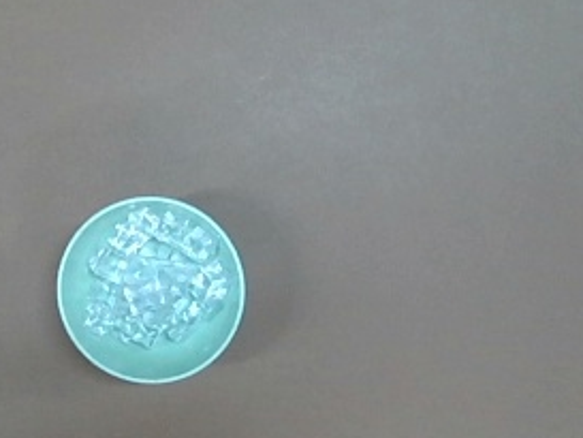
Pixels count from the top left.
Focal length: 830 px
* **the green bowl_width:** 0.135 meters
